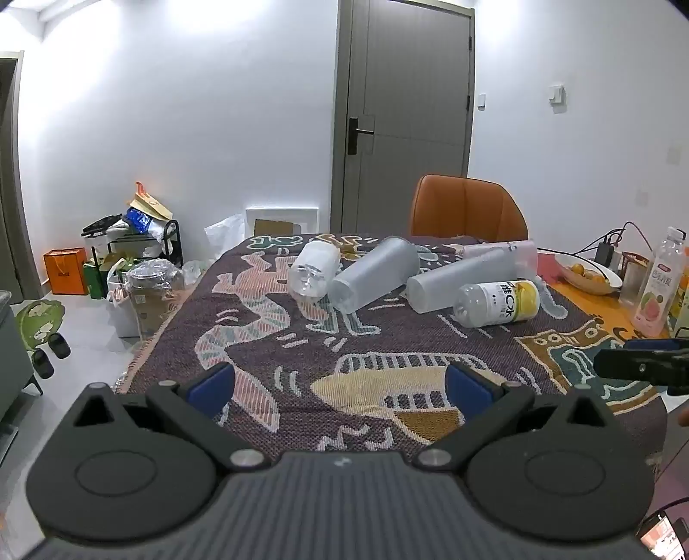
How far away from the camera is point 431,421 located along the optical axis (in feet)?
0.923

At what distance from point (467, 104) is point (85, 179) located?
8.655 ft

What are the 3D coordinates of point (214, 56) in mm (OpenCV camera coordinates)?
(-766, -1393, 1440)

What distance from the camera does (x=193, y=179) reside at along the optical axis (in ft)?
5.783

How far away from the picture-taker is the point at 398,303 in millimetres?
490

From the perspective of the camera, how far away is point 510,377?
0.332 metres

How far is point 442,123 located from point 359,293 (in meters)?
1.768

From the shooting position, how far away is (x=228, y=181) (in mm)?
1797

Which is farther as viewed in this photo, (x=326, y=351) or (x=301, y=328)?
(x=301, y=328)

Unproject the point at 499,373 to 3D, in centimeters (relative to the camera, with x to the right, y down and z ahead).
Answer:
(18.7, 10.1, 34.0)

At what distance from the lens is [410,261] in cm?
49.8

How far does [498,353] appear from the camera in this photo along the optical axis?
0.377 meters

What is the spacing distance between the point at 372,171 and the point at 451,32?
1.127m

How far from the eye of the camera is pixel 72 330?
1.457 m

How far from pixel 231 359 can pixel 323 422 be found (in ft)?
0.450

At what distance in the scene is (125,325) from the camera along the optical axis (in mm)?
1412

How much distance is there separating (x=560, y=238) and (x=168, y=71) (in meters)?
2.315

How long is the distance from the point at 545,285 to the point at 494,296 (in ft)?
0.709

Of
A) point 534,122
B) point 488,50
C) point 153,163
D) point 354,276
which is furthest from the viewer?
point 153,163

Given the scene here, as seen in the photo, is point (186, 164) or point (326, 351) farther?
point (186, 164)

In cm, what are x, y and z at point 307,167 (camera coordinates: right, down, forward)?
(-20.8, -71.9, 181.2)

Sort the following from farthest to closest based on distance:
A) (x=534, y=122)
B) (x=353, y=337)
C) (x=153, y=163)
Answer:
(x=153, y=163), (x=534, y=122), (x=353, y=337)

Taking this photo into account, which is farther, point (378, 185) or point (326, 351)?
point (378, 185)
